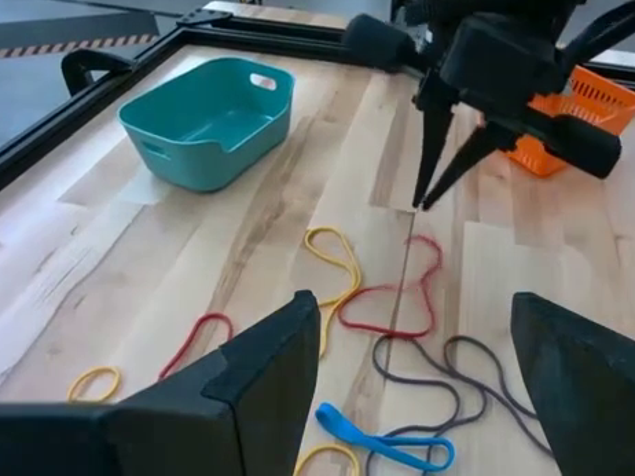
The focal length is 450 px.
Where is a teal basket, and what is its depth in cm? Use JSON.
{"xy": [206, 123], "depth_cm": 47.5}
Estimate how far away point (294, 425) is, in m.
0.085
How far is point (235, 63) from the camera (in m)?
0.473
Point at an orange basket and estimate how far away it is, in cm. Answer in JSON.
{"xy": [604, 103], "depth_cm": 50.3}
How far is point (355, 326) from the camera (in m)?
0.308
